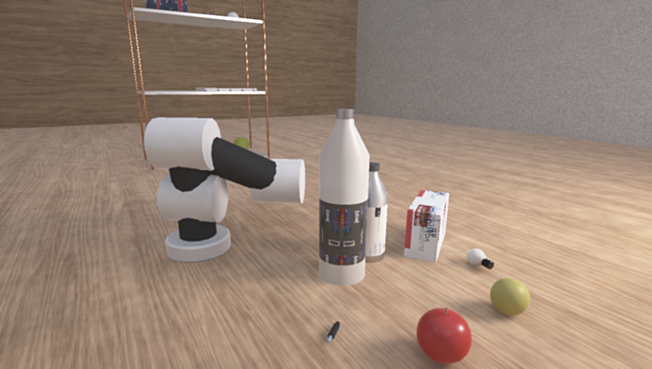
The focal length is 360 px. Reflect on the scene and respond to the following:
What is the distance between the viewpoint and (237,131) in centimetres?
275.1

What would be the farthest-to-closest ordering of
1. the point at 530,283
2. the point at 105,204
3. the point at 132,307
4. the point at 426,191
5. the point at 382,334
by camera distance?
the point at 105,204
the point at 426,191
the point at 530,283
the point at 132,307
the point at 382,334

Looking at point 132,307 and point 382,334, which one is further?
point 132,307

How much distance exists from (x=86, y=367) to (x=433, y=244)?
0.599 metres

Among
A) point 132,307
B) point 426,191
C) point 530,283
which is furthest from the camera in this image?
point 426,191

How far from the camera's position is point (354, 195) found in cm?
60.5

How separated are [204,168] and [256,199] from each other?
0.151m

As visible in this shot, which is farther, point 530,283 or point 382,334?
point 530,283

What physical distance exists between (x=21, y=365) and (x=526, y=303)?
702 millimetres

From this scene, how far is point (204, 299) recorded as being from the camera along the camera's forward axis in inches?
23.74

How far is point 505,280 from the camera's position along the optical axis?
561mm

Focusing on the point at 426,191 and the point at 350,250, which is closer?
the point at 350,250

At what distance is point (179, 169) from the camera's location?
2.255 ft

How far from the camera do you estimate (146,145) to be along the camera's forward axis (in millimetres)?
660

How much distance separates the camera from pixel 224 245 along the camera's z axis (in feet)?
2.501

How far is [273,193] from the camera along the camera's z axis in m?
0.786

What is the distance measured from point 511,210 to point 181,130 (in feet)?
3.009

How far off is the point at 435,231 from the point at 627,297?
0.333m

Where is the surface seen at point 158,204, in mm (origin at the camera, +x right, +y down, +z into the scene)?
(-333, 39, 710)

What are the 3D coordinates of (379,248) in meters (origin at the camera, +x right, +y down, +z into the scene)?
(0.109, 0.131, 0.728)

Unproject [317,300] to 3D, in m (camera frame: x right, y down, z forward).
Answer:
(-0.015, 0.196, 0.601)

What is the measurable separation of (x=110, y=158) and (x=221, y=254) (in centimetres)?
130.7

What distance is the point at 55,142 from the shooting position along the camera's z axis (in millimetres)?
2195
